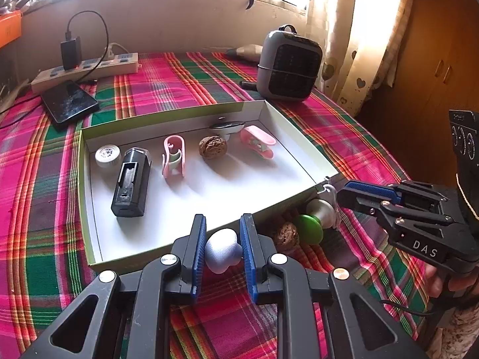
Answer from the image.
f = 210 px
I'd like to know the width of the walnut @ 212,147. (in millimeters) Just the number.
30

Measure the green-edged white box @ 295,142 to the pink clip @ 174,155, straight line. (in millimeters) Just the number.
148

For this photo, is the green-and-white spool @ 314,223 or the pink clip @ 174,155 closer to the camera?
green-and-white spool

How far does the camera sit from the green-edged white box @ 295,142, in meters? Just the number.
0.244

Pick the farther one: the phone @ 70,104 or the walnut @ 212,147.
phone

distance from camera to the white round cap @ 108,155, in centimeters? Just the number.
17.7

